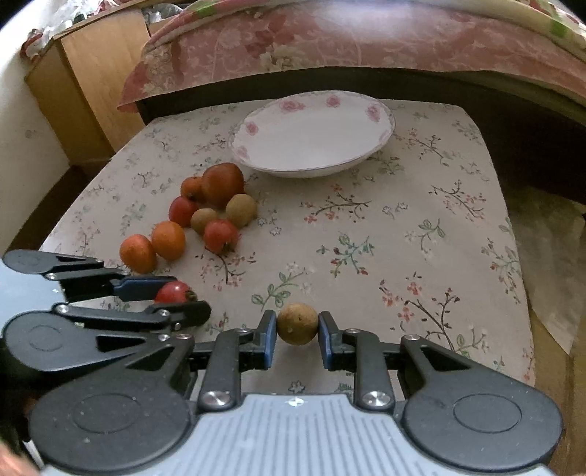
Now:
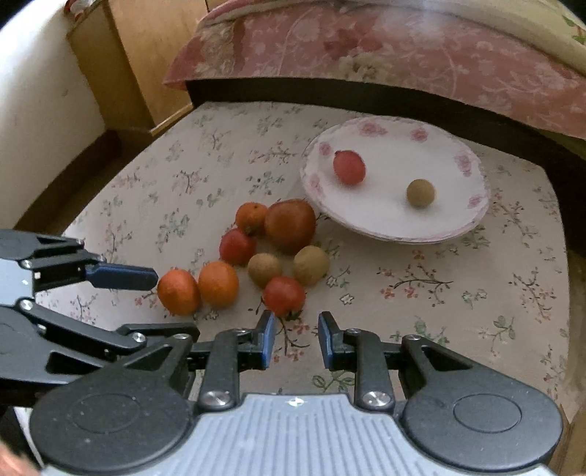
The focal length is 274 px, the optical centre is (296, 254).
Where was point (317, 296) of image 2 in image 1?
[250, 233]
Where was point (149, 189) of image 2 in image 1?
[112, 193]
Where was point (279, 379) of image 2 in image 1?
[223, 304]
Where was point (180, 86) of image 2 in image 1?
[132, 109]
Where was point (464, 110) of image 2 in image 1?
[373, 74]
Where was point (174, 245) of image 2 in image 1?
[134, 227]
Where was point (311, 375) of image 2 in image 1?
[250, 295]
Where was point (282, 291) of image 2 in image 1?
[216, 228]
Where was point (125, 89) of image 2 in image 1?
[83, 123]
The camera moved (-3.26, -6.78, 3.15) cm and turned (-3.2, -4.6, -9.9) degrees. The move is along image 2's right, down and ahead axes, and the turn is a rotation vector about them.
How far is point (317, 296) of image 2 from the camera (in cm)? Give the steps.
Match in image 1: (250, 233)
Lens distortion: small
With the camera's turn undone = (250, 233) rotated by (3.2, 4.6, 9.9) degrees = (278, 212)
Disparity in y = 212 - 296 = -84 px
Pixels from centre = 212 - 254 = -42 px
Depth = (focal length · move down - pixels from centre · move ahead) / disparity = (274 · (-6.78) - (-42) · 3.15) / (-84) = (-1857.72 - (-132.3)) / (-84) = -1725.42 / (-84) = 20.5 cm
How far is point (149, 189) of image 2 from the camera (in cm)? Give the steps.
Match in image 1: (112, 193)
Lens distortion: too large to triangulate
Estimated depth ≈ 31.5 cm
